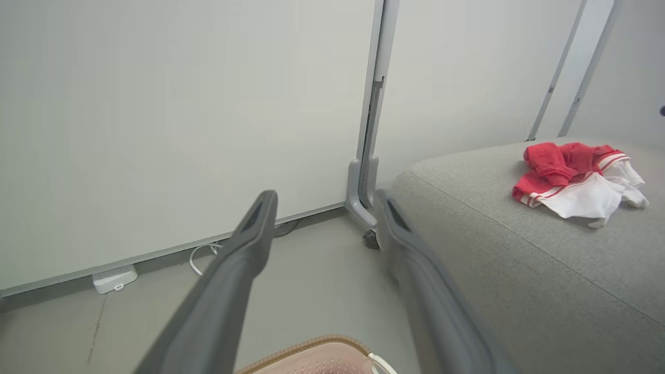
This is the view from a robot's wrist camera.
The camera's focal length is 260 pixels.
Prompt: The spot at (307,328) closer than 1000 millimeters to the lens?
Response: yes

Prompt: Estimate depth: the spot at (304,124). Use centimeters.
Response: 70.1 centimeters

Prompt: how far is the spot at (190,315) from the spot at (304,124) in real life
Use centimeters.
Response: 67.1 centimeters

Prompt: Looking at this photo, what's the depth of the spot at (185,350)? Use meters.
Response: 0.050 meters

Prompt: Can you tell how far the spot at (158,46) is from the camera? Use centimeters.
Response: 47.3 centimeters

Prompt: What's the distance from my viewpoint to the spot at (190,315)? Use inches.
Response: 2.2 inches

